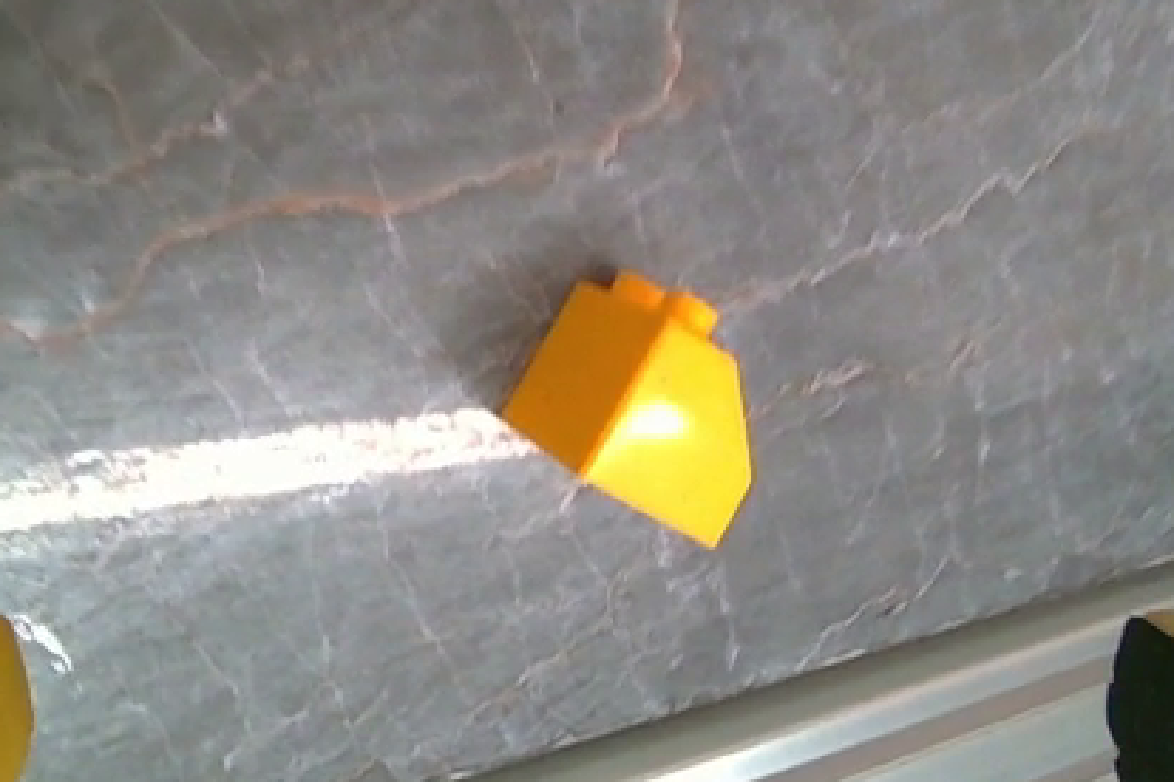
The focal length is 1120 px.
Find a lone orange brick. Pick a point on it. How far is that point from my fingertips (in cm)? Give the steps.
Where the fingertips would meet: pixel (558, 673), depth ≈ 9.4 cm
Lone orange brick: pixel (636, 412), depth ≈ 17.4 cm
Forward = object depth - fingertip depth = 17.4 - 9.4 = 8.0 cm
Right of the fingertips ≈ 1.3 cm
Down from the fingertips ≈ -1.1 cm
Distance = sqrt(forward^2 + right^2 + down^2) = sqrt(8.0^2 + 1.3^2 + (-1.1)^2) = 8.2 cm
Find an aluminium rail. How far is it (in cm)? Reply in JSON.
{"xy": [843, 740], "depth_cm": 24.9}
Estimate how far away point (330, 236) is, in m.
0.180
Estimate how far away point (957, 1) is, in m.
0.230
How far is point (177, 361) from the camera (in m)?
0.173
